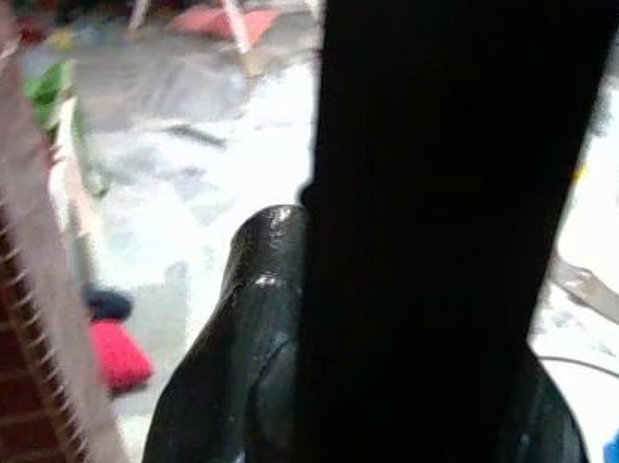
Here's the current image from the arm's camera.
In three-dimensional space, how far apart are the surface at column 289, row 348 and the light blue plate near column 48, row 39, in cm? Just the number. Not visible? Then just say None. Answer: None
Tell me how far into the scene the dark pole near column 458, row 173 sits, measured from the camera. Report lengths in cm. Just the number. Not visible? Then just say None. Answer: 5.1
